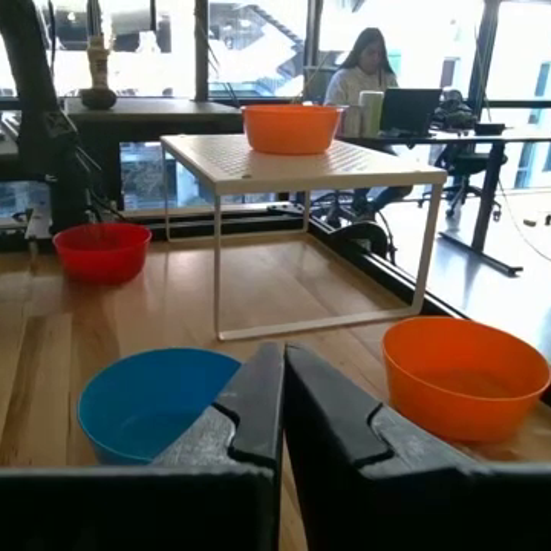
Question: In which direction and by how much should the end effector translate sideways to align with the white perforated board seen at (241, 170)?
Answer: Around 11 mm to the left.

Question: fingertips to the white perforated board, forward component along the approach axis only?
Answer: Still 371 mm.

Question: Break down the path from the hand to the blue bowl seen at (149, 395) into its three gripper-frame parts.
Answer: Head 78 mm to the left, 154 mm down and 224 mm forward.

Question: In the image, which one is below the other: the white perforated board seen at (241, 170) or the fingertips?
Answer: In the image, the fingertips are below the white perforated board seen at (241, 170).

